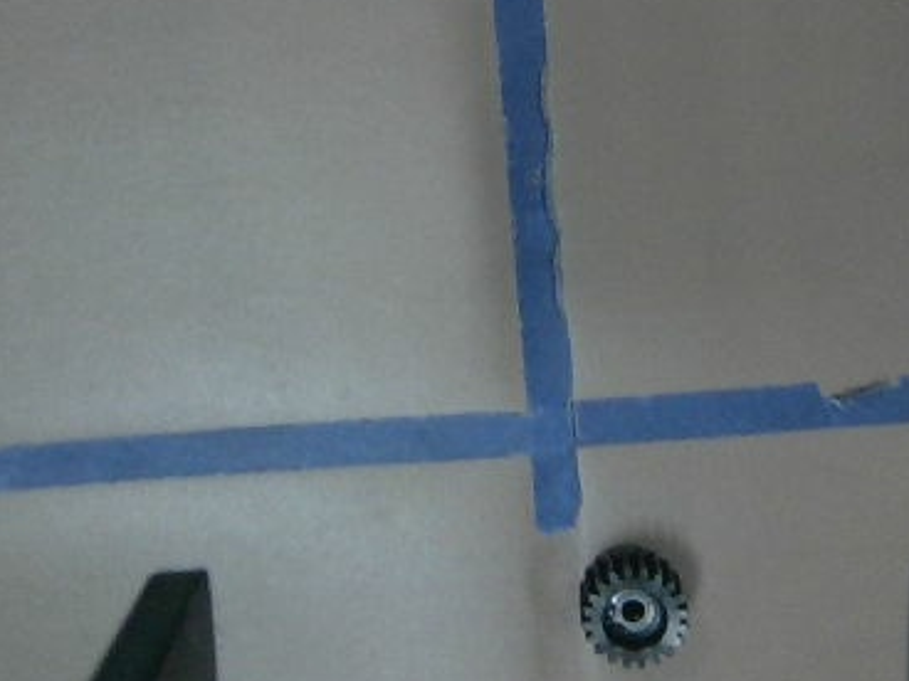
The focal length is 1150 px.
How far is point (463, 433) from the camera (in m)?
0.241
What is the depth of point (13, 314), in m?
0.244
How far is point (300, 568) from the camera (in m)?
0.245
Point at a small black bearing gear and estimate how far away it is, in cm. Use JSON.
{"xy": [631, 593], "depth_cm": 23.5}
